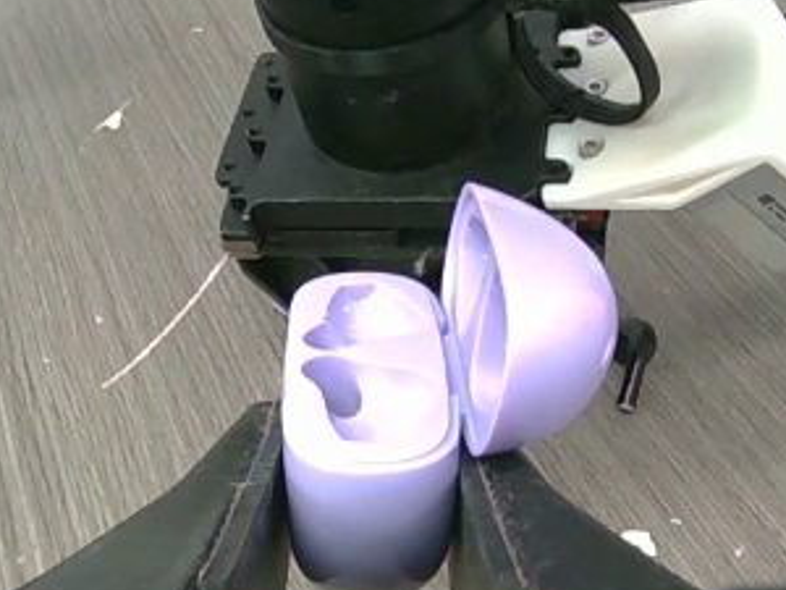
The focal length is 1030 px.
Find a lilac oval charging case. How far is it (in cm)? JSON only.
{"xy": [402, 378], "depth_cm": 12.3}
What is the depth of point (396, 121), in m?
0.234
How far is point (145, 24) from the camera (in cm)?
48.5
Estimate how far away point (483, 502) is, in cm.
10.4
